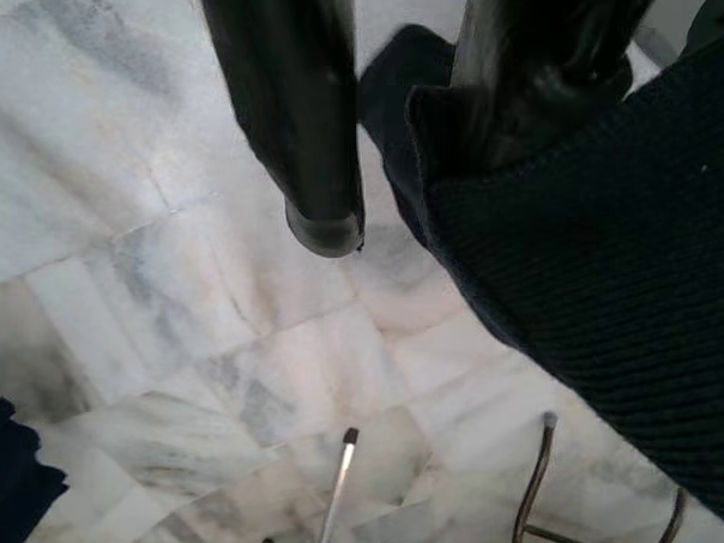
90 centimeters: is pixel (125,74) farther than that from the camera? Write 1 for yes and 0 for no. 0
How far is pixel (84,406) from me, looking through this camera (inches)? It's roughly 35.0 inches from the lens.
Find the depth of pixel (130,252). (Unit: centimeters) Estimated at 74.9 centimeters.
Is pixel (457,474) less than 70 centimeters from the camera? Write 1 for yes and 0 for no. 0
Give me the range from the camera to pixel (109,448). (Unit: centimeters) Close to 94.1 centimeters.
